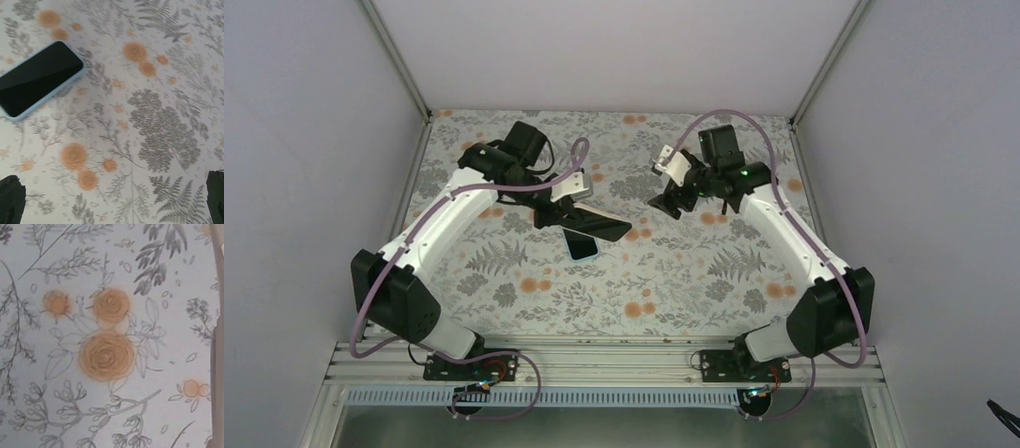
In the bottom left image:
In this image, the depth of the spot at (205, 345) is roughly 33.7 cm.
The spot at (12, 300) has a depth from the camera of 36.8 cm.
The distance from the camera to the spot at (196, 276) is 36.0 cm.
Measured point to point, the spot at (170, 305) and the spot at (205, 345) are 4.2 cm apart.
